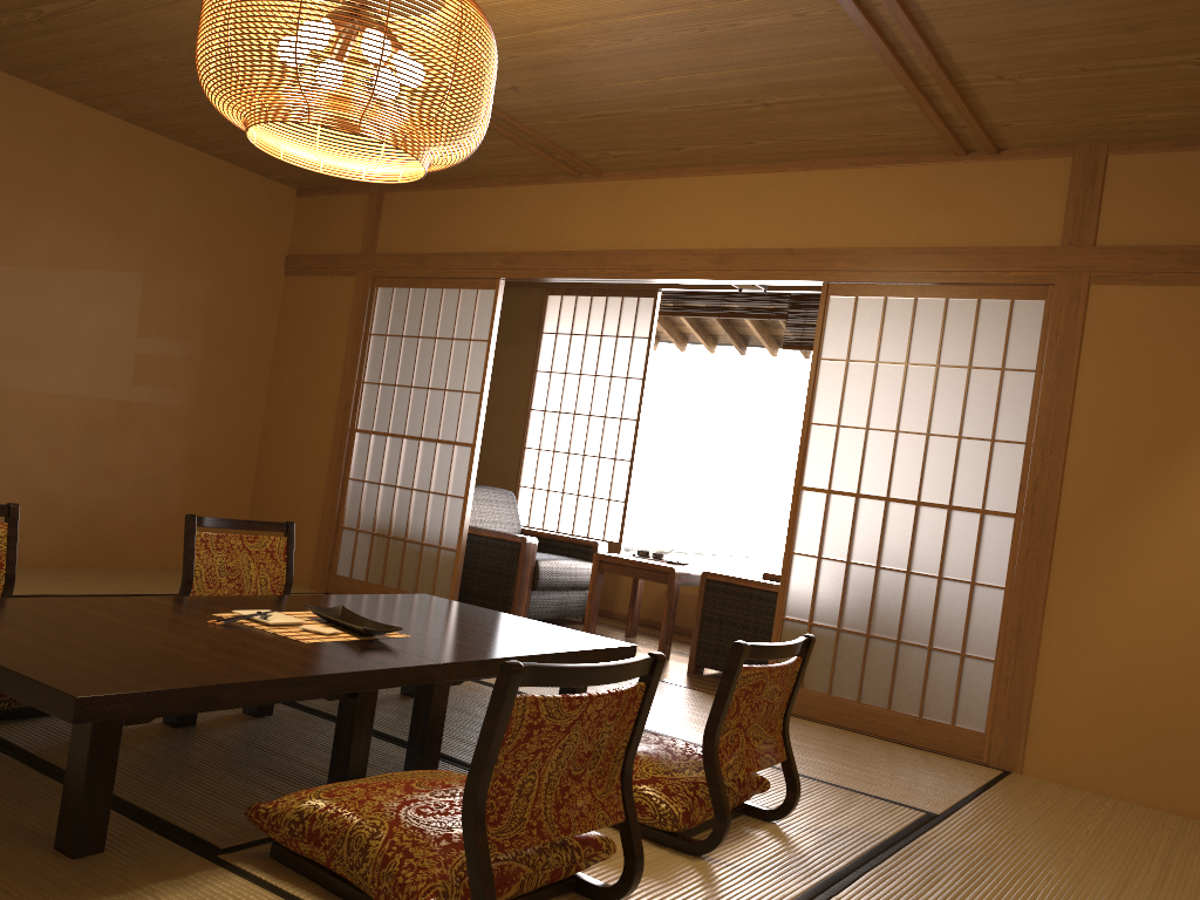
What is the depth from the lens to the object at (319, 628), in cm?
301.0
